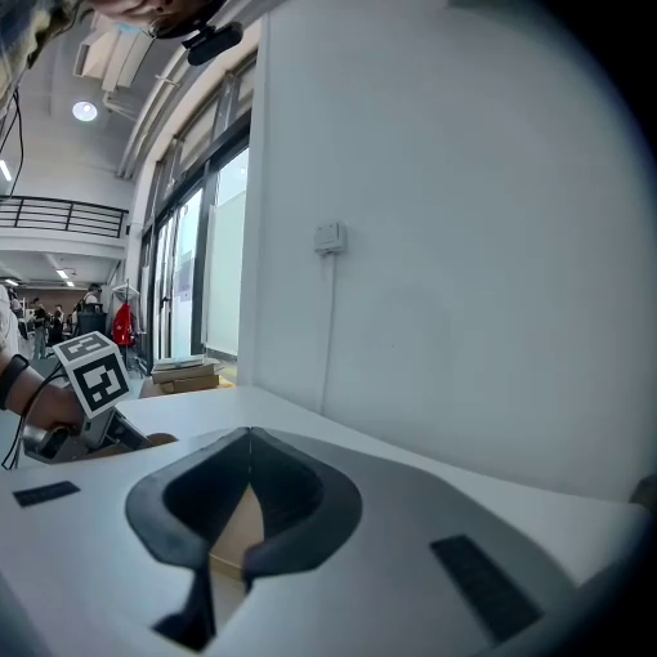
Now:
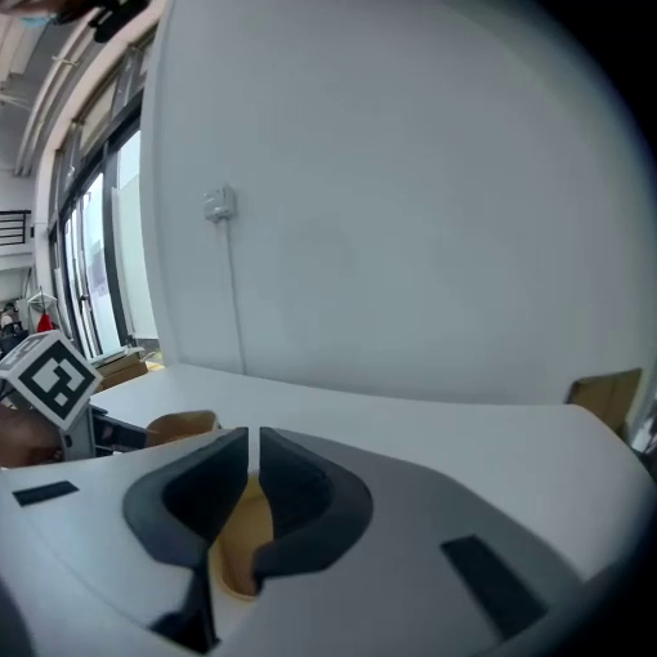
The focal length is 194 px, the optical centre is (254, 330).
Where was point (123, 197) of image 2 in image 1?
[219, 215]
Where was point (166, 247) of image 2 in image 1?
[266, 271]
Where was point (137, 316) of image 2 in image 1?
[214, 328]
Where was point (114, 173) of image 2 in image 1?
[213, 191]
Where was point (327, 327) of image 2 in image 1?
[424, 385]
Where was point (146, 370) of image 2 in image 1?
[216, 384]
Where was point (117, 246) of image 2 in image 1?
[208, 260]
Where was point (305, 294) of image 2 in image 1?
[408, 346]
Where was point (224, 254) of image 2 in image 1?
[327, 289]
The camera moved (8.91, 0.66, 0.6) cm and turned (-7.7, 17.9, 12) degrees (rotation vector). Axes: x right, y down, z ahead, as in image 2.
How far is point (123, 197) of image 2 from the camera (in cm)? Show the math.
Match in image 1: (219, 215)
Lens distortion: too large to triangulate
Depth: about 118.4 cm
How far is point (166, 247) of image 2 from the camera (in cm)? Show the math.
Match in image 1: (266, 271)
Lens distortion: too large to triangulate
Depth: about 62.5 cm
